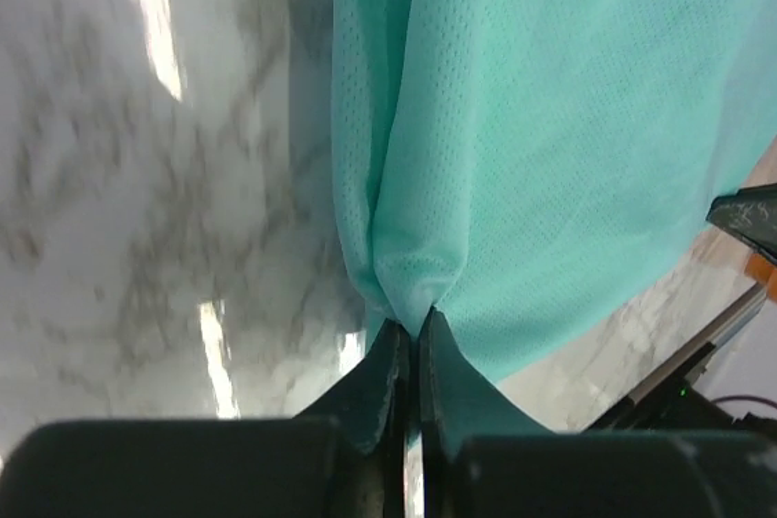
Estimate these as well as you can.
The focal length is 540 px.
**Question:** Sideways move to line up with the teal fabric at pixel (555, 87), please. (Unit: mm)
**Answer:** Right by 42 mm.

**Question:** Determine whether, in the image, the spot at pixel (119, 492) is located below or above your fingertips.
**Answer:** Below.

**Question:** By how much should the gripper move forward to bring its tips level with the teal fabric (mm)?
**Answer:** Approx. 59 mm.

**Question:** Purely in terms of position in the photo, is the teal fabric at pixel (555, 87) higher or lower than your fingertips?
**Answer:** Higher.

